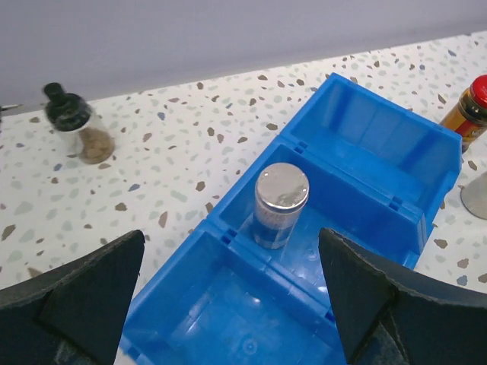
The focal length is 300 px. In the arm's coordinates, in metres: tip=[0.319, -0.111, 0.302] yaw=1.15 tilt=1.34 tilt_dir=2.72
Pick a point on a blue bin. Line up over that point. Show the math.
Blue bin: pixel (230, 300)
Where the gripper would land: (243, 304)
Offset right in the picture ≈ -0.017 m
Offset up in the picture ≈ 0.004 m
Picture right, in the arm's axes = (cos(yaw), sin(yaw)) = (cos(1.15), sin(1.15)) = (0.408, 0.913)
Picture up, in the arm's axes = (-sin(yaw), cos(yaw)) = (-0.913, 0.408)
Move = offset right × picture right + offset up × picture up = -0.017 × (0.408, 0.913) + 0.004 × (-0.913, 0.408) = (-0.011, -0.014) m
Goal = tip + move = (0.319, -0.111) + (-0.011, -0.014) = (0.308, -0.125) m
Length of the move = √((-0.011)² + (-0.014)²) = 0.018 m
Lined up before the move (within 0.02 m)? 0.018 < 0.02, so yes
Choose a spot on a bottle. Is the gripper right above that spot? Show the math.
Bottle: pixel (77, 123)
Where the gripper would land: (243, 304)
Offset right in the picture ≈ -0.242 m
Offset up in the picture ≈ 0.237 m
Picture right, in the arm's axes = (cos(yaw), sin(yaw)) = (cos(1.15), sin(1.15)) = (0.408, 0.913)
Picture up, in the arm's axes = (-sin(yaw), cos(yaw)) = (-0.913, 0.408)
Move = offset right × picture right + offset up × picture up = -0.242 × (0.408, 0.913) + 0.237 × (-0.913, 0.408) = (-0.315, -0.124) m
Goal = tip + move = (0.319, -0.111) + (-0.315, -0.124) = (0.004, -0.235) m
Length of the move = √((-0.315)² + (-0.124)²) = 0.339 m
Lined up (within 0.02 m)? 0.339 ≥ 0.02, so no
